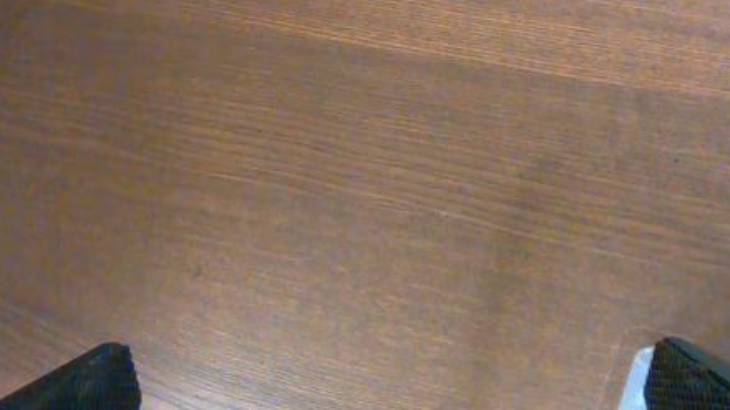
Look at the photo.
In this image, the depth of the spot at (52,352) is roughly 40.4 cm.
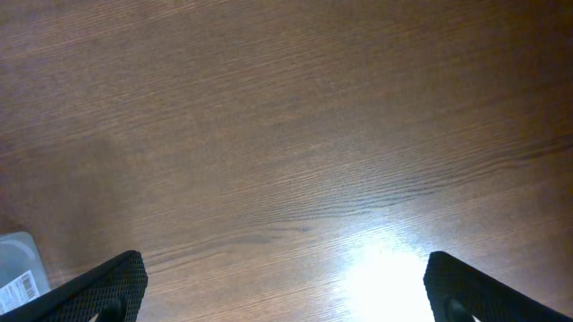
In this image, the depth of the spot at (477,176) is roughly 36.0 cm.
